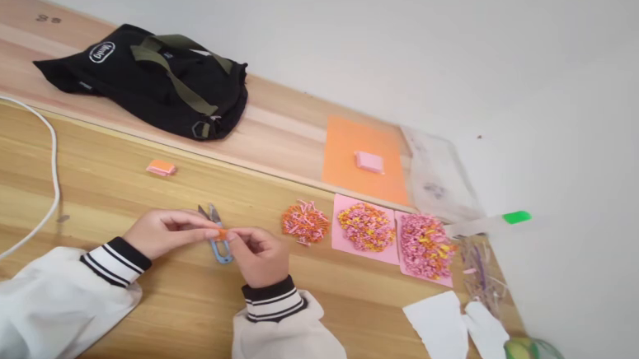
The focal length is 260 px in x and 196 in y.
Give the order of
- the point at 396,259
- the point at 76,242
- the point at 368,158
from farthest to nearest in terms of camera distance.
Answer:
the point at 368,158
the point at 396,259
the point at 76,242

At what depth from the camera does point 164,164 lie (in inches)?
13.77

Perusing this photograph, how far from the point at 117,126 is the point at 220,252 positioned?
31.7 centimetres

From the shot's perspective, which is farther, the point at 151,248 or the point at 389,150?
the point at 389,150

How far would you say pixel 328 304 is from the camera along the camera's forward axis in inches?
14.13

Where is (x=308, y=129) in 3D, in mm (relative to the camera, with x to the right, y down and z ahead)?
(-31, -152, 618)

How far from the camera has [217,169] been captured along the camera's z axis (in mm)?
417

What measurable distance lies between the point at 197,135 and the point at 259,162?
4.91 inches

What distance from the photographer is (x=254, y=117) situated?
21.63 inches

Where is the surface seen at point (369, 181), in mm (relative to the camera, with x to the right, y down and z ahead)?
(97, 7, 587)

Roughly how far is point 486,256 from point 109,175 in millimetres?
726

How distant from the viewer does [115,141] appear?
1.156 feet

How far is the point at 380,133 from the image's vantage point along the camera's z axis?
2.407 ft

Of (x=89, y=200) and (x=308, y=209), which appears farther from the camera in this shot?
(x=308, y=209)

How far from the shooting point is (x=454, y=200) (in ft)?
2.232

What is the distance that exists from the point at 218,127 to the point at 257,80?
0.882ft

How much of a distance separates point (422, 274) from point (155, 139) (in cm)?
54.5

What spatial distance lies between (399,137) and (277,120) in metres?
0.342

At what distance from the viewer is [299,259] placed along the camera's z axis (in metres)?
0.386

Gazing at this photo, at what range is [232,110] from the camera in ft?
1.624

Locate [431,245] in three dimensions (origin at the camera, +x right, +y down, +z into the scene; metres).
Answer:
(0.187, 0.154, 0.504)

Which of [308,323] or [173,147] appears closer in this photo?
[308,323]

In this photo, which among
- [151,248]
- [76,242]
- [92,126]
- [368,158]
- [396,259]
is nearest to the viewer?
[151,248]
